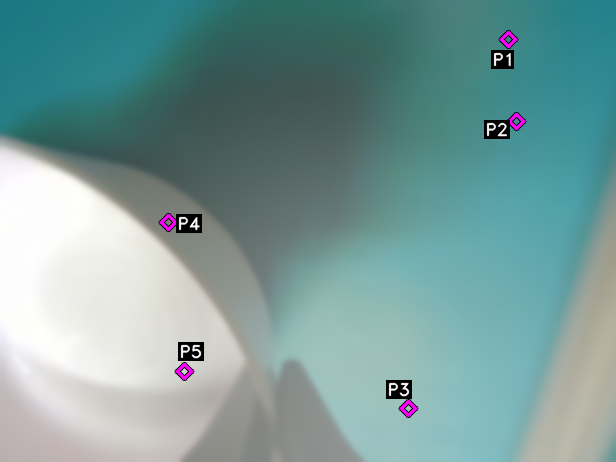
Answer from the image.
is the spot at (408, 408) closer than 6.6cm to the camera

No.

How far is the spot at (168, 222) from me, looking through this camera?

9.8cm.

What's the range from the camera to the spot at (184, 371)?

12.1cm.

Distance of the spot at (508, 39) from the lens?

9.5cm.

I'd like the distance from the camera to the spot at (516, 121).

10.1cm.

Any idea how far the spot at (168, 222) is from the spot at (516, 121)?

8.5cm.

